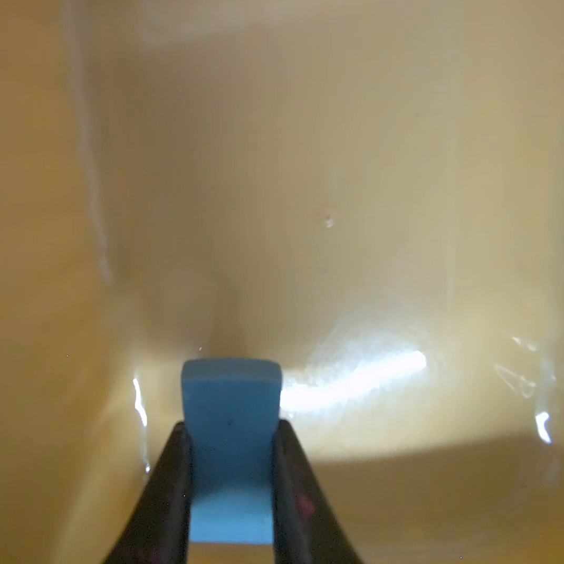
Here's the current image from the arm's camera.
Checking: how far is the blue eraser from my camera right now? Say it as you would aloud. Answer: eighty-three millimetres
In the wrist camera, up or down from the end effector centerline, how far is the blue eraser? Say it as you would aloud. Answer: twenty-two millimetres up
